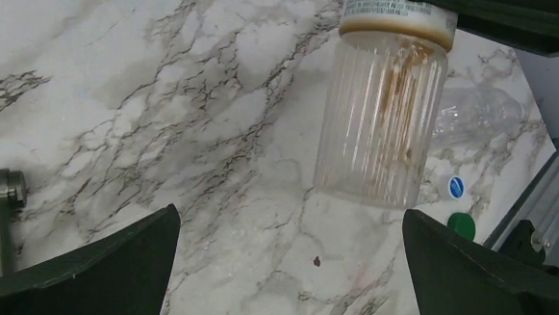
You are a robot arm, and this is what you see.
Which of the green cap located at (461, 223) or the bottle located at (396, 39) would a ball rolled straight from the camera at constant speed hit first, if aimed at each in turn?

The bottle.

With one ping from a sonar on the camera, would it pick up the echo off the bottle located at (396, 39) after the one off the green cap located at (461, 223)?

No.

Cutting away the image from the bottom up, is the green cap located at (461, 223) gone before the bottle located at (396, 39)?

Yes.

